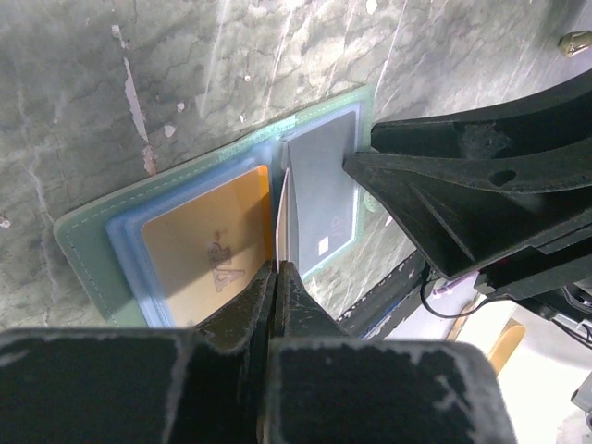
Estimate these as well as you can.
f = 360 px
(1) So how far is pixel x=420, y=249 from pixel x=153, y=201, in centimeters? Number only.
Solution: 13.3
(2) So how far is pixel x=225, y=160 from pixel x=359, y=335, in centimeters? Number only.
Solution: 26.8
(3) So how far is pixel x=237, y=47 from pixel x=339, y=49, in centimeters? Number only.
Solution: 5.7
